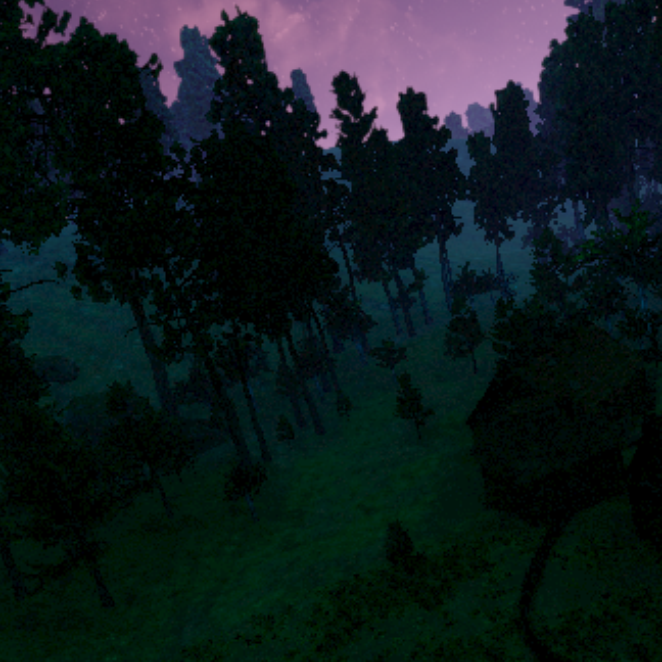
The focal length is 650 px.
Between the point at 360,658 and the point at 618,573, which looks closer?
the point at 360,658

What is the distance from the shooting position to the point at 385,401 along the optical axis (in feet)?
236

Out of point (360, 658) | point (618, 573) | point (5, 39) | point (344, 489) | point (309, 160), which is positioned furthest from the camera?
point (309, 160)

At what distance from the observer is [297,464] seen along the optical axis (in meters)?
59.4

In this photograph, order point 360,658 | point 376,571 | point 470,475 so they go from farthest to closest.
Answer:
point 470,475 > point 376,571 > point 360,658

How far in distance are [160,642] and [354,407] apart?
39572 mm

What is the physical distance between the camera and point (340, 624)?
3222cm

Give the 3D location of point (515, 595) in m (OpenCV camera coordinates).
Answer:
(8.98, 12.94, 29.80)

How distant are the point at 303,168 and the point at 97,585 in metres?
55.7

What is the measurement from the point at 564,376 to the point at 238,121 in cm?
3608

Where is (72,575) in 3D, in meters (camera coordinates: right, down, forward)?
(-18.27, 17.52, 44.60)

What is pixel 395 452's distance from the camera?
186 feet

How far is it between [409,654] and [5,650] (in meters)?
24.8

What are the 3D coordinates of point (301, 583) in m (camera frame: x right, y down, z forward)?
(-1.79, 15.52, 37.85)

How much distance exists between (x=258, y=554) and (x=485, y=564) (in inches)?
686

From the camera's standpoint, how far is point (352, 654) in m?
29.2

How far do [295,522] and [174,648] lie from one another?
1496cm

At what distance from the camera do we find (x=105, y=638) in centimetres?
3716

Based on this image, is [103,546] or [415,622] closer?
[415,622]

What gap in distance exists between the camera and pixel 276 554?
142 ft

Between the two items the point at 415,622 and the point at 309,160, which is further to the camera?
the point at 309,160

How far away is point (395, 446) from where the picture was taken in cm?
5891

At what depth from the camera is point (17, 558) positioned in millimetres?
50660
